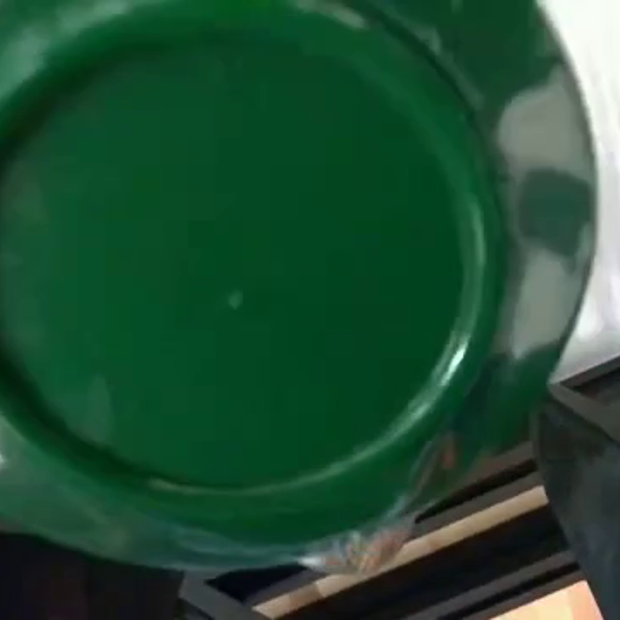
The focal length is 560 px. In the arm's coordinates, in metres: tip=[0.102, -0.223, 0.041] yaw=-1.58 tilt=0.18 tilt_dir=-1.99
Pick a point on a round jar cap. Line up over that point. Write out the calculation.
Round jar cap: at (207, 293)
Where the gripper would land: (333, 303)
Offset right in the picture ~ -0.028 m
Offset up in the picture ~ 0.042 m
Picture right, in the arm's axes = (cos(yaw), sin(yaw)) = (cos(-1.58), sin(-1.58)) = (-0.009, -1.000)
Picture up, in the arm's axes = (-sin(yaw), cos(yaw)) = (1.000, -0.009)
Move = offset right * picture right + offset up * picture up = -0.028 * (-0.009, -1.000) + 0.042 * (1.000, -0.009) = (0.042, 0.028) m
New position = tip + move = (0.102, -0.223) + (0.042, 0.028) = (0.144, -0.195) m
Distance to move = sqrt(0.042**2 + 0.028**2) = 0.050 m
Already lined up (within 0.02 m)? 0.050 >= 0.02, so no
